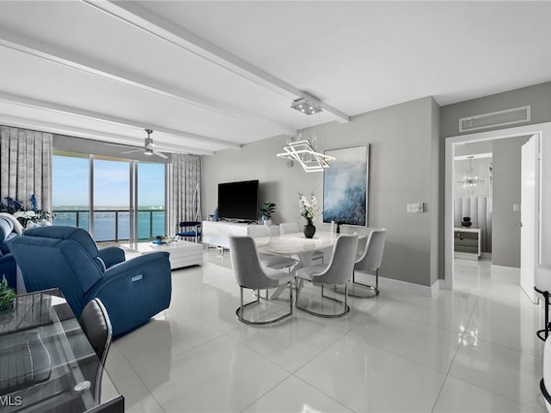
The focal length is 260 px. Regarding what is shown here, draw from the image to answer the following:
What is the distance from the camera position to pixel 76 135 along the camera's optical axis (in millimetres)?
5410

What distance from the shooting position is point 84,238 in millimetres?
2103

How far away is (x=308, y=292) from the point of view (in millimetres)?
3581

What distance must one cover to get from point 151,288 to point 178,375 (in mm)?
946

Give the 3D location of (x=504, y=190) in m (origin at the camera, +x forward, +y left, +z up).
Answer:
(4.87, -4.09, 0.29)

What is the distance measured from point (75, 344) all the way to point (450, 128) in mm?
4662

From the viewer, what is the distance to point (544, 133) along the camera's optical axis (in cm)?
319

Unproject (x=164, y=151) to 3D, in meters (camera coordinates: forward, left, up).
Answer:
(6.98, 3.02, 1.48)

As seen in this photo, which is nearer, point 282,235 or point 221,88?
point 221,88

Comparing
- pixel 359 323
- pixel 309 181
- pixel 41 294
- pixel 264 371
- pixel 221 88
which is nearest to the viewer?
pixel 41 294

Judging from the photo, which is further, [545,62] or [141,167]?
[141,167]

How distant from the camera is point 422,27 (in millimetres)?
2167

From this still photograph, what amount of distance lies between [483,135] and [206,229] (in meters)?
5.67

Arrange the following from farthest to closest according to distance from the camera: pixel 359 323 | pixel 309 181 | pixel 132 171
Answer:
1. pixel 132 171
2. pixel 309 181
3. pixel 359 323

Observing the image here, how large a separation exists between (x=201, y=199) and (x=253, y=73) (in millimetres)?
5491

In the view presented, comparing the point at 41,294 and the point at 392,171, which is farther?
the point at 392,171

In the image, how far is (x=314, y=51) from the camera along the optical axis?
248 centimetres

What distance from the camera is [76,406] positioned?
0.67 meters

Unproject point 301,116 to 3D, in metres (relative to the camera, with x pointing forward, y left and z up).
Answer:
(4.44, -0.42, 1.51)

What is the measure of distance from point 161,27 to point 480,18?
2.46 meters

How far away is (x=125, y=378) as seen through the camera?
1748 mm

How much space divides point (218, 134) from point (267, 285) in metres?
3.95

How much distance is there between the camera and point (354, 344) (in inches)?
89.2
